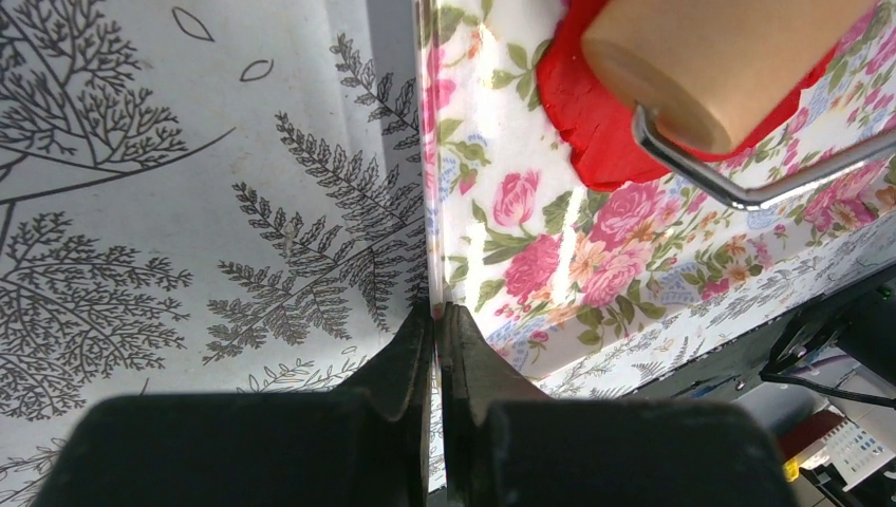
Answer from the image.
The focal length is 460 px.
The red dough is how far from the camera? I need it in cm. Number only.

12.8

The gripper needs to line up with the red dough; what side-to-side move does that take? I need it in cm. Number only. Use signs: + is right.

4.1

